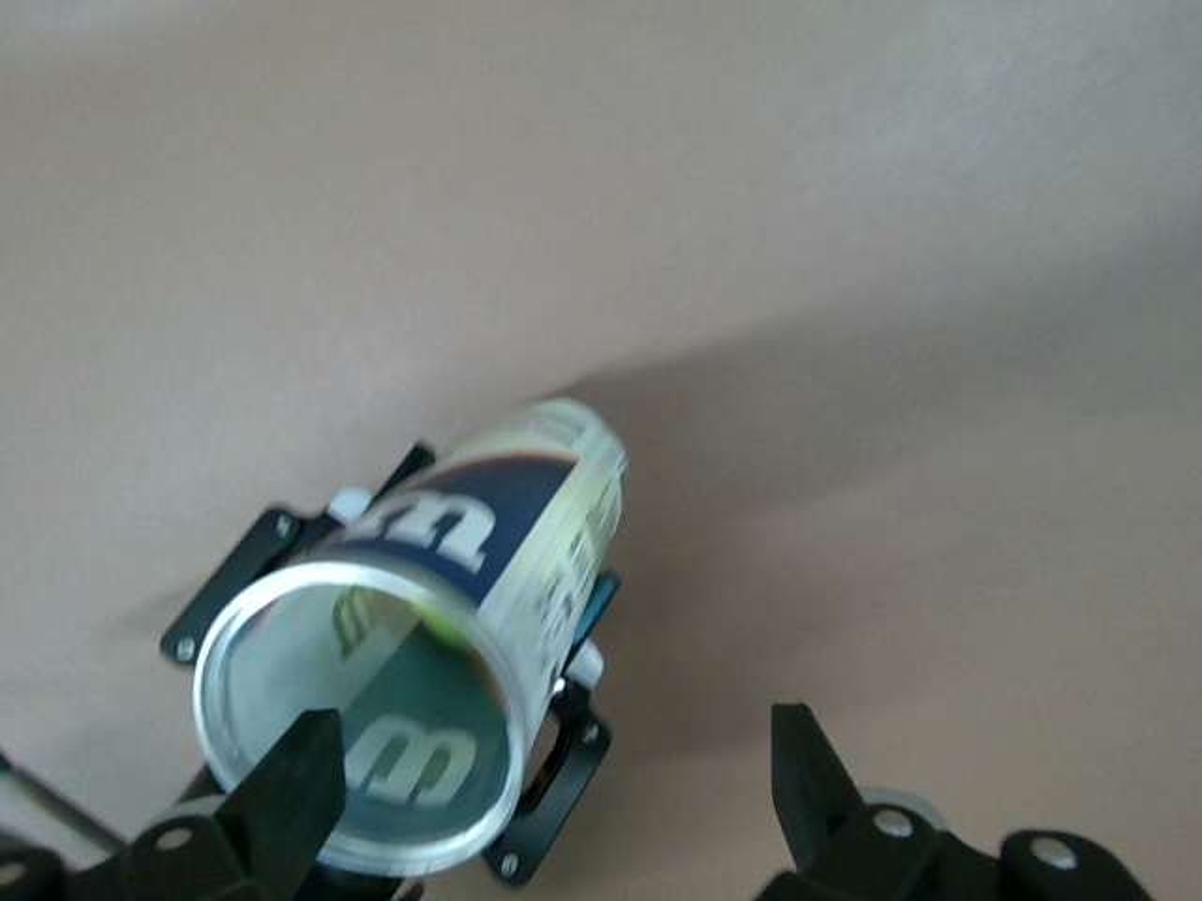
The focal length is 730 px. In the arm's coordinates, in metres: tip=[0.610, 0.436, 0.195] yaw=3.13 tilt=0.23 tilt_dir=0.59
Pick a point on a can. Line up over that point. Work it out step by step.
Can: at (423, 689)
Where the gripper would land: (557, 717)
Error right in the picture ≈ -0.037 m
Error up in the picture ≈ -0.002 m
Picture right, in the arm's axes = (cos(yaw), sin(yaw)) = (cos(3.13), sin(3.13)) = (-1.000, 0.012)
Picture up, in the arm's axes = (-sin(yaw), cos(yaw)) = (-0.012, -1.000)
Move = error right × picture right + error up × picture up = -0.037 × (-1.000, 0.012) + (-0.002) × (-0.012, -1.000) = (0.037, 0.002) m
Goal = tip + move = (0.610, 0.436) + (0.037, 0.002) = (0.647, 0.438) m
Length of the move = √(0.037² + 0.002²) = 0.037 m
Lined up to begin with (within 0.02 m)? 0.037 ≥ 0.02, so no
